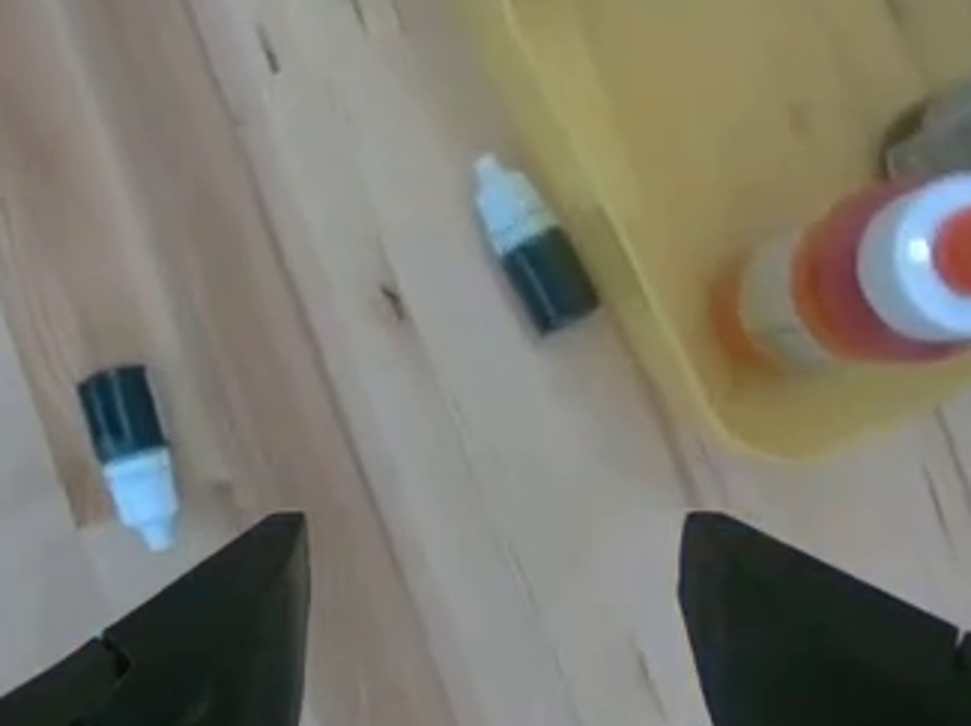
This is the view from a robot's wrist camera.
Imagine someone sliding the yellow tray at (x=763, y=4) over to the white cap at (x=138, y=476). Right or left, in the image?
A) left B) right
A
For the gripper to back away from the yellow tray at (x=763, y=4), is the correct image-space direction up or down?
A) up B) down
B
To reach the white cap at (x=138, y=476) in this image, which way should the yellow tray at (x=763, y=4) go vertically?
A) up B) down
B
